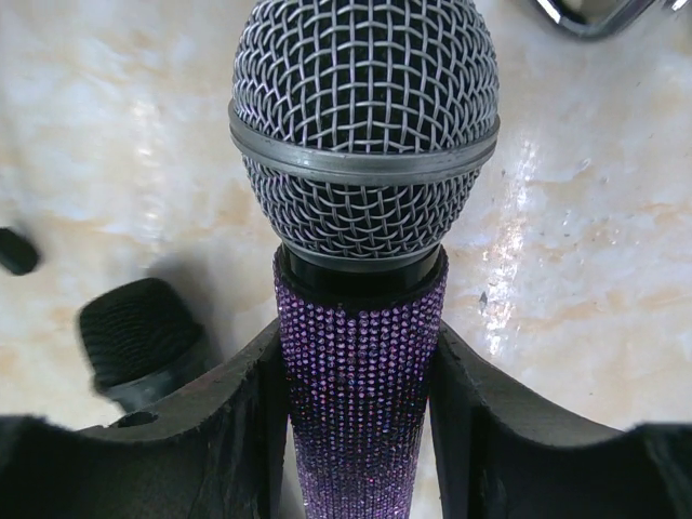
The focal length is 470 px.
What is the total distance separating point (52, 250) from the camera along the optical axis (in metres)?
0.23

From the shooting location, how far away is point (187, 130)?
0.20m

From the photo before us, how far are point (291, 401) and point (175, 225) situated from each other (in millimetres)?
127

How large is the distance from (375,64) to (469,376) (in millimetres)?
62

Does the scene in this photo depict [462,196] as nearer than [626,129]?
Yes

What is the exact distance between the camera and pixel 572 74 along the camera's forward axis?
6.82 inches

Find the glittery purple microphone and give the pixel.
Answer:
[357, 368]

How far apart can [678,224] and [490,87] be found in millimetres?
155

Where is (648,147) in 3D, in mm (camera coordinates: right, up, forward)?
(120, 44, 177)

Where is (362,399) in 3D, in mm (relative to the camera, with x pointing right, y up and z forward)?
(4, -32, 106)

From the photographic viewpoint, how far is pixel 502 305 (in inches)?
8.11

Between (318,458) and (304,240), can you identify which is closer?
(304,240)

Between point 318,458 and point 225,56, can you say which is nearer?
point 318,458

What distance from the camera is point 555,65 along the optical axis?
0.17 meters

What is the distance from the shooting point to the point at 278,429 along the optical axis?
11.1 centimetres

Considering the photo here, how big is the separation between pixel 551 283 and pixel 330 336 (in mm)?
139

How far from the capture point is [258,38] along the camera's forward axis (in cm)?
7.5

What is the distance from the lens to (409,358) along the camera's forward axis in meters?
0.10
